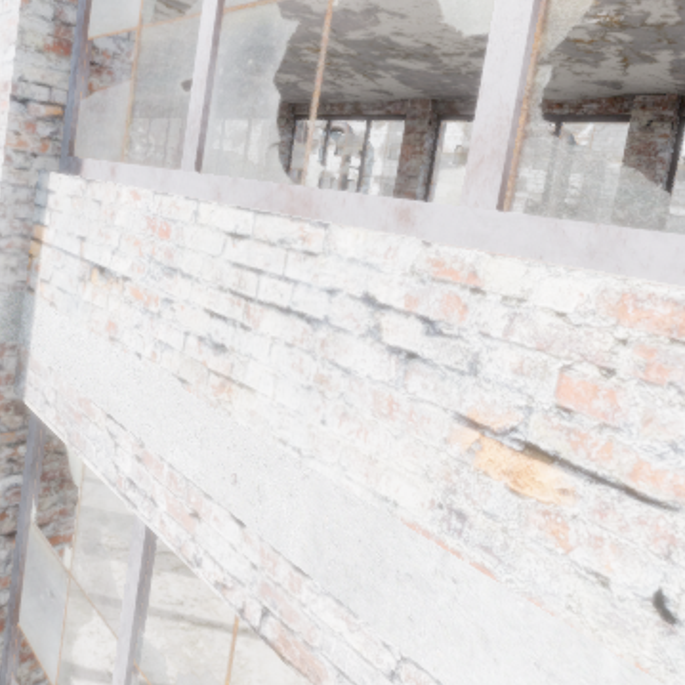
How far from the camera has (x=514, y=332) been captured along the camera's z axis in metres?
1.43

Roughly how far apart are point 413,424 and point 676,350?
60 centimetres

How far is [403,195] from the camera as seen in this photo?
13623mm

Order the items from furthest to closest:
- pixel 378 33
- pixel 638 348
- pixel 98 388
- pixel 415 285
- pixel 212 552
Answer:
pixel 378 33
pixel 98 388
pixel 212 552
pixel 415 285
pixel 638 348

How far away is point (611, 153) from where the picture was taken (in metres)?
29.7

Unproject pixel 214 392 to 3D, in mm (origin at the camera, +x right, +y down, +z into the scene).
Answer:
(-454, 163, 2136)

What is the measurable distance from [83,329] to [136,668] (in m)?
1.52

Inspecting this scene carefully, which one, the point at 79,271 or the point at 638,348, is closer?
the point at 638,348

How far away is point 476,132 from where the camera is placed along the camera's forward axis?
5.13 feet

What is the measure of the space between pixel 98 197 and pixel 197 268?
0.87 m

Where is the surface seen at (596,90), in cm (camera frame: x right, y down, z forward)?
(420, -429, 1054)

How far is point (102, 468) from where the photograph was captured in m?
2.70

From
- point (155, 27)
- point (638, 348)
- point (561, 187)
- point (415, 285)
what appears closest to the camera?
point (638, 348)

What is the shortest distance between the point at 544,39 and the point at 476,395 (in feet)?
25.9

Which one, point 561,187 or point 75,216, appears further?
point 561,187

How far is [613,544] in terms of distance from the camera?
1349 millimetres

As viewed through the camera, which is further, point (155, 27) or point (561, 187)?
point (561, 187)

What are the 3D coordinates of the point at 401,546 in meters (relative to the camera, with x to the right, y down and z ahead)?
(0.13, 0.49, 1.67)

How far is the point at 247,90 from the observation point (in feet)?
47.7

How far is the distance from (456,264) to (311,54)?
384 inches

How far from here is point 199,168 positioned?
2.36m

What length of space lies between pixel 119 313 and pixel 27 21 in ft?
5.70

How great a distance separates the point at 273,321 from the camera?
6.30 feet
